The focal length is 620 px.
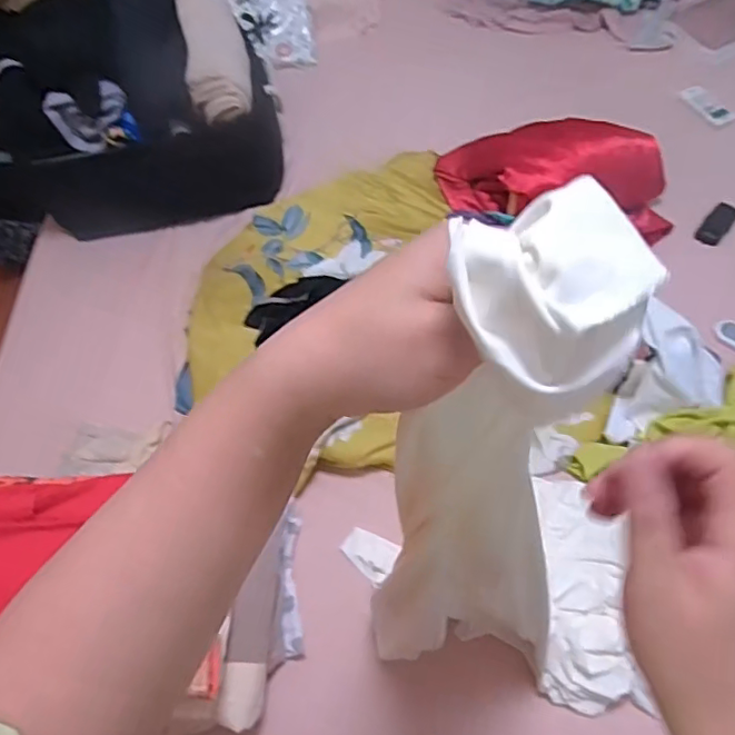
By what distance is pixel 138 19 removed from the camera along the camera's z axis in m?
1.125

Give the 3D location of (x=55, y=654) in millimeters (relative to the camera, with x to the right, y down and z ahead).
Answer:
(-129, 119, 252)

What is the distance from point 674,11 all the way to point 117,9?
1290 mm

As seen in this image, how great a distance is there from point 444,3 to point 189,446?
66.11 inches

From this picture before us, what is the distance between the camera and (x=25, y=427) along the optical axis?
109.5 cm

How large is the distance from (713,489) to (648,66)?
1.481m

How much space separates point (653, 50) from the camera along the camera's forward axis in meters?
1.480

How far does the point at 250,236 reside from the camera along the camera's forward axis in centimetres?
118.5

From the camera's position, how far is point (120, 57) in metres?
1.095

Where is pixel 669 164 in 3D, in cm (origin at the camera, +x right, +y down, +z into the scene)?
(61.5, -41.2, 129.5)

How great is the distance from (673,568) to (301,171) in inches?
50.66

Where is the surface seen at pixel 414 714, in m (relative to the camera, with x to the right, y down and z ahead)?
(0.064, 0.479, 0.841)

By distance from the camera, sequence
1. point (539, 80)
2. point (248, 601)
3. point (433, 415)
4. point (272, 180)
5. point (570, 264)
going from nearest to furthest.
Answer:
point (570, 264), point (433, 415), point (248, 601), point (272, 180), point (539, 80)

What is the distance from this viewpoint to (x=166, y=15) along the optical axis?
1150 millimetres

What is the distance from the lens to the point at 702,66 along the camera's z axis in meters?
1.420

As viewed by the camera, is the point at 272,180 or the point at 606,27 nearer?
the point at 272,180

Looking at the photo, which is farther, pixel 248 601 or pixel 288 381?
pixel 248 601

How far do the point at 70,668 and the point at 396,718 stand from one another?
27.88 inches

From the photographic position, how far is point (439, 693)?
2.789 ft

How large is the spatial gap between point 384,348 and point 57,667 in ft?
0.616

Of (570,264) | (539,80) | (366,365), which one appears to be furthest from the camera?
(539,80)

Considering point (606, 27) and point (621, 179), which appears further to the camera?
point (606, 27)

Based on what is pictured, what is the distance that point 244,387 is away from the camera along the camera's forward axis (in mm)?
256
